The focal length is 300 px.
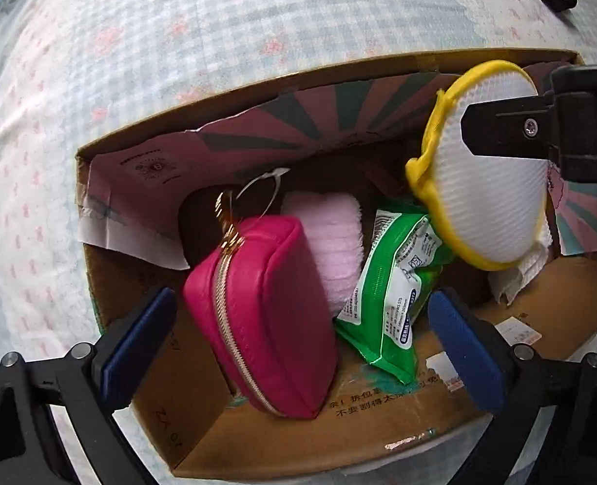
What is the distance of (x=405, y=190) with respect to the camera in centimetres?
19.7

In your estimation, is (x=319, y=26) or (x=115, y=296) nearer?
(x=115, y=296)

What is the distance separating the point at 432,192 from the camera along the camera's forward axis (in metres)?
0.126

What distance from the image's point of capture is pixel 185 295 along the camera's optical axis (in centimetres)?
12.6

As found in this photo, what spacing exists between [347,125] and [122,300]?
155 mm

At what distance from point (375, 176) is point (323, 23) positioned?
14.5cm

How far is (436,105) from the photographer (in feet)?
0.391

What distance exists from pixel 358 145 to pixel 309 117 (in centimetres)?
6.5

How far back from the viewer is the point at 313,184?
0.669 feet

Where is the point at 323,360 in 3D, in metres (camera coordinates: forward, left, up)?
(0.160, -0.014, -0.067)

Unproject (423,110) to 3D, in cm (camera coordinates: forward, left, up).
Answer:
(15.6, -7.5, 7.7)

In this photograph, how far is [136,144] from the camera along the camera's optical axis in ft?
0.409

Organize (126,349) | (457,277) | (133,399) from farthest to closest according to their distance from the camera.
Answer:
(457,277) > (133,399) > (126,349)

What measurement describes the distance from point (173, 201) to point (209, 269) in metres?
0.092

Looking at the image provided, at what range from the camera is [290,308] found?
5.18 inches

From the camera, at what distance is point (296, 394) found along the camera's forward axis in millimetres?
133

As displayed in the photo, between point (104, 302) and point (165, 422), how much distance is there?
68 millimetres

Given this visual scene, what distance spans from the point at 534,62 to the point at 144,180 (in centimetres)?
25.1

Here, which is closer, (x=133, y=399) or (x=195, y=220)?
(x=133, y=399)

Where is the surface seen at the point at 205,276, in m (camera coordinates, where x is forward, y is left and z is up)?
(0.122, 0.039, -0.015)

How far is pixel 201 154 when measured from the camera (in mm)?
147

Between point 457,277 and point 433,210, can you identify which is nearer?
point 433,210

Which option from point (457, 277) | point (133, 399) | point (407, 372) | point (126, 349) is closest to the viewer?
point (126, 349)
